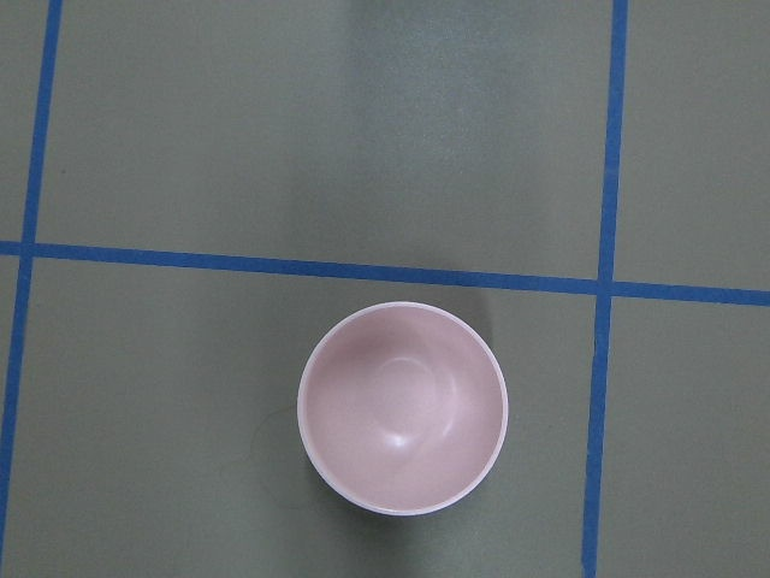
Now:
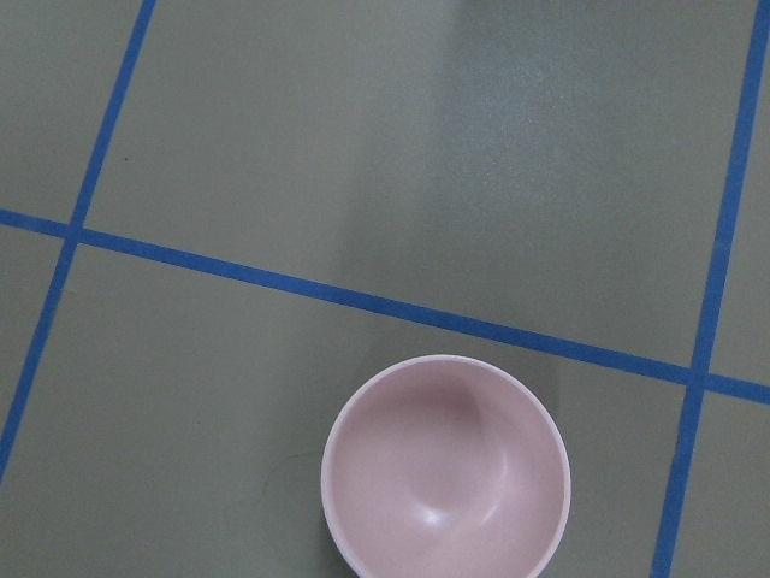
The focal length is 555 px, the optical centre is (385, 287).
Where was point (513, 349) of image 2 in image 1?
[447, 289]
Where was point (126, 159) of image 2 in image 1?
[64, 171]
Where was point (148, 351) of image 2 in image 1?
[122, 345]
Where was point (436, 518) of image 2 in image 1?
[403, 441]
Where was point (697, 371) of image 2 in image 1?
[603, 281]
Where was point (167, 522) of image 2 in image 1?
[170, 491]
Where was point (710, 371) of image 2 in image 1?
[614, 279]
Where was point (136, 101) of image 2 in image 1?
[62, 114]
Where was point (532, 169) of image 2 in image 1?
[441, 126]
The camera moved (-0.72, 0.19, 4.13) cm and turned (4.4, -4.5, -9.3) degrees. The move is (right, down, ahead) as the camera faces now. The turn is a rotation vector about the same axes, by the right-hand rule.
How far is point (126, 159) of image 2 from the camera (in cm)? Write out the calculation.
In image 1: (64, 171)
Lens distortion: small
Corrected for the turn = (64, 171) rotated by (-4.4, 4.5, 9.3) degrees = (142, 174)
Shift in x = 142 − 126 = 16 px
Pixels from centre = 142 − 385 = -243 px
Depth = (focal length × move right − pixels from centre × move ahead) ÷ shift = (555 × (-0.72) − (-243) × 4.13) ÷ 16 = (-399.6 − (-1003.59)) ÷ 16 = 603.99 ÷ 16 = 37.7 cm
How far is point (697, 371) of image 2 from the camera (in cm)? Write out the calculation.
In image 1: (603, 281)
Lens distortion: small
Corrected for the turn = (603, 281) rotated by (-4.4, 4.5, 9.3) degrees = (650, 364)
Shift in x = 650 − 697 = -47 px
Pixels from centre = 650 − 385 = 265 px
Depth = (focal length × move right − pixels from centre × move ahead) ÷ shift = (555 × (-0.72) − 265 × 4.13) ÷ (-47) = (-399.6 − 1094.45) ÷ (-47) = -1494.05 ÷ (-47) = 31.8 cm
